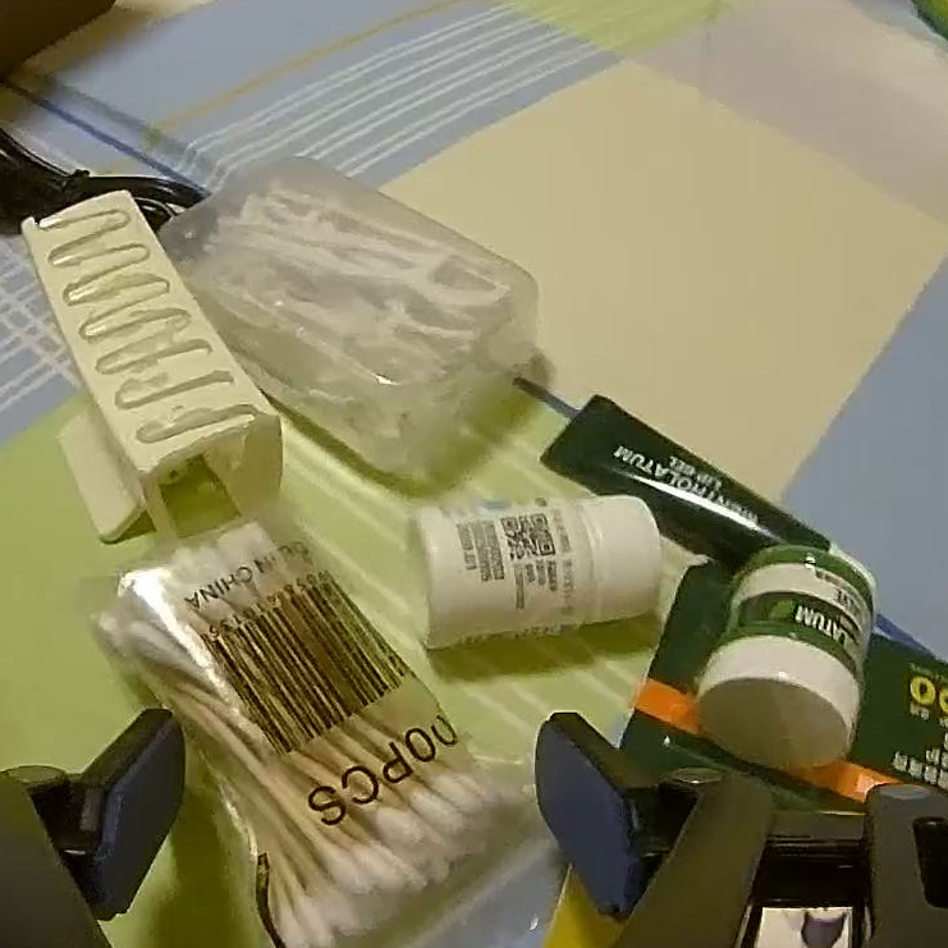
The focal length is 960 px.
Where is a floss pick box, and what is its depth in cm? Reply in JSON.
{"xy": [362, 310], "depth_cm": 22.3}
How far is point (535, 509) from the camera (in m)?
0.185
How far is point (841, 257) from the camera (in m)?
0.274
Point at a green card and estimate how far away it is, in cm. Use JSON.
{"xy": [938, 732], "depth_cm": 18.1}
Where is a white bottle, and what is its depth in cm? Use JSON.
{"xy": [535, 572], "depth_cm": 17.8}
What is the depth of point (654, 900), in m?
0.072
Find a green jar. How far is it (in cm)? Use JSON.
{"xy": [791, 655], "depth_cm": 16.2}
